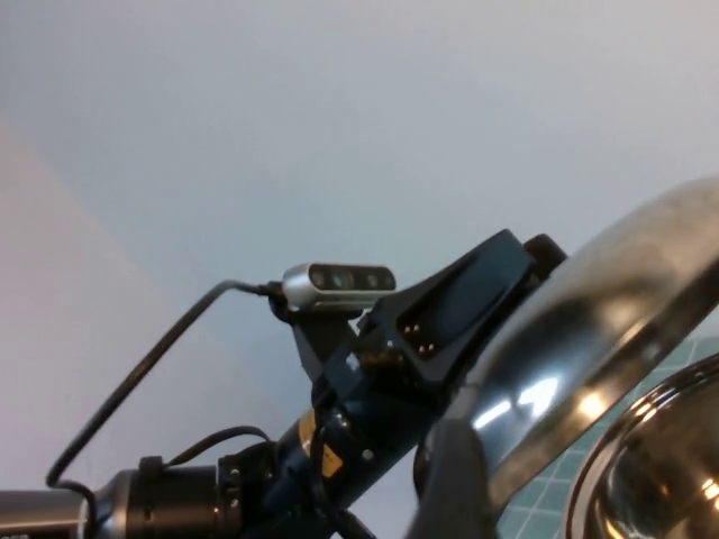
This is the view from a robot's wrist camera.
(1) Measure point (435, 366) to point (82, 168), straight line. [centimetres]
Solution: 62.1 cm
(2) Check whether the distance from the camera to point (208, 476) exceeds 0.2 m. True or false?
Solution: True
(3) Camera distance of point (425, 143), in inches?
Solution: 28.5 in
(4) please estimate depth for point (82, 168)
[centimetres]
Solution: 79.1 cm
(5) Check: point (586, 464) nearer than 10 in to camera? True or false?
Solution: False
